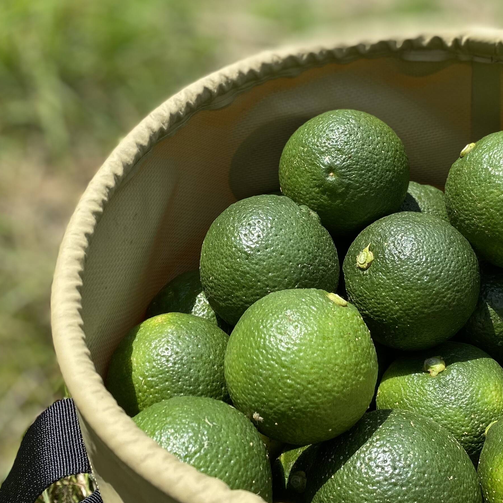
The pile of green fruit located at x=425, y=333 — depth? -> Roughly 48.2cm.
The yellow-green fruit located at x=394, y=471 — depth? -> Roughly 42.4cm.
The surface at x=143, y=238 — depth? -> Roughly 51.1cm.
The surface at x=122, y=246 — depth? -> Roughly 49.4cm.
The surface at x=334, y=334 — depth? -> Roughly 44.6cm.
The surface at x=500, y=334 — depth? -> Roughly 50.7cm.
